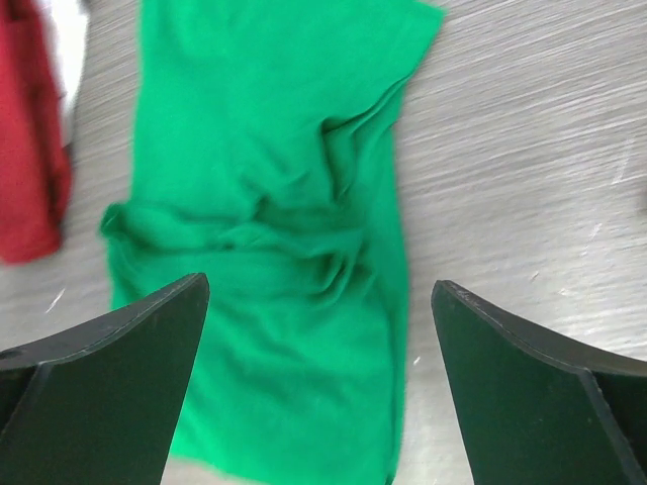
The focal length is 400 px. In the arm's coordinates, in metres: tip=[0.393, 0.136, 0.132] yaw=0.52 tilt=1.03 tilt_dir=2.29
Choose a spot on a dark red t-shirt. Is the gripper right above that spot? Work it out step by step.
Dark red t-shirt: pixel (30, 152)
Spot straight below the gripper: (373, 291)
Gap right in the picture ≈ -0.272 m
Gap up in the picture ≈ 0.109 m
Picture right, in the arm's axes = (cos(yaw), sin(yaw)) = (cos(0.52), sin(0.52)) = (0.868, 0.497)
Picture up, in the arm's axes = (-sin(yaw), cos(yaw)) = (-0.497, 0.868)
Move = gap right × picture right + gap up × picture up = -0.272 × (0.868, 0.497) + 0.109 × (-0.497, 0.868) = (-0.290, -0.041) m
New position = tip + move = (0.393, 0.136) + (-0.290, -0.041) = (0.103, 0.095) m
Length of the move = √((-0.290)² + (-0.041)²) = 0.293 m
Lined up (within 0.02 m)? 0.293 ≥ 0.02, so no
